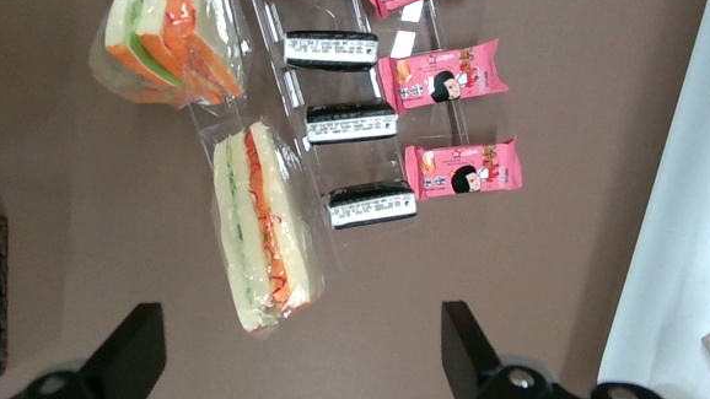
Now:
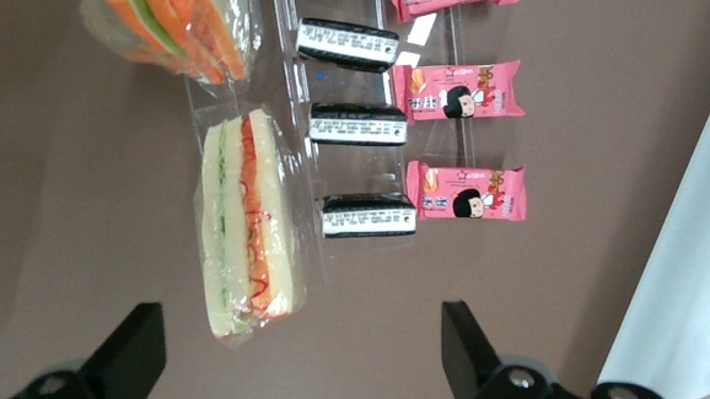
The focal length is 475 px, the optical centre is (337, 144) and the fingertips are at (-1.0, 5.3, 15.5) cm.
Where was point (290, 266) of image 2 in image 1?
[304, 261]
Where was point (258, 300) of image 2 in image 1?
[279, 294]
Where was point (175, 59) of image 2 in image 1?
[176, 90]
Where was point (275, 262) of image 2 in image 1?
[290, 259]
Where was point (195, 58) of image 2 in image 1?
[194, 85]
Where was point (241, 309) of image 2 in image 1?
[265, 305]
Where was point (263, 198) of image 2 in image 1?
[272, 203]
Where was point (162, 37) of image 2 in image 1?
[162, 73]
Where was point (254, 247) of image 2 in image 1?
[270, 248]
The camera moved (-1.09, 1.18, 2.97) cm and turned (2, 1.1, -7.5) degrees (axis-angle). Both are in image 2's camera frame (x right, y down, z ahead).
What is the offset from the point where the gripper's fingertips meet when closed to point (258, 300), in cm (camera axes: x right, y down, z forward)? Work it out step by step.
Match in image 1: (279, 294)
Lens distortion: small
Corrected for the turn = (279, 294) rotated by (-2, -1.1, 7.5) degrees = (249, 303)
Shift in x = 249 − 258 = -9 px, too small to triangulate
Depth ≈ 25.6 cm
Right of the camera = (x − centre x) × depth / focal length = (258 − 337) × 25.6 / 475 = -4.3 cm
Down from the camera = (y − centre y) × depth / focal length = (300 − 144) × 25.6 / 475 = 8.4 cm
Offset = (right, down, depth) − fingertips = (-4.3, 8.4, 25.6) − (-1.0, 5.3, 15.5) = (-3.3, 3.1, 10.1) cm
Between the fingers? no
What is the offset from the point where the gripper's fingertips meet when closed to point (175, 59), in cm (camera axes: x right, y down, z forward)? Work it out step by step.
Match in image 1: (176, 90)
Lens distortion: small
Corrected for the turn = (176, 90) rotated by (-2, -1.1, 7.5) degrees = (174, 85)
Shift in y = 85 − 59 = 26 px
Pixels from centre = 85 − 144 = -59 px
Depth = (focal length × move down − pixels from centre × move ahead) / shift = (475 × 1.18 − (-59) × 2.97) / 26 = (560.5 − (-175.23)) / 26 = 735.73 / 26 = 28.3 cm
Right of the camera = (x − centre x) × depth / focal length = (175 − 337) × 28.3 / 475 = -9.7 cm
Down from the camera = (y − centre y) × depth / focal length = (59 − 144) × 28.3 / 475 = -5.1 cm
Offset = (right, down, depth) − fingertips = (-9.7, -5.1, 28.3) − (-1.0, 5.3, 15.5) = (-8.7, -10.4, 12.8) cm
Between the fingers? no
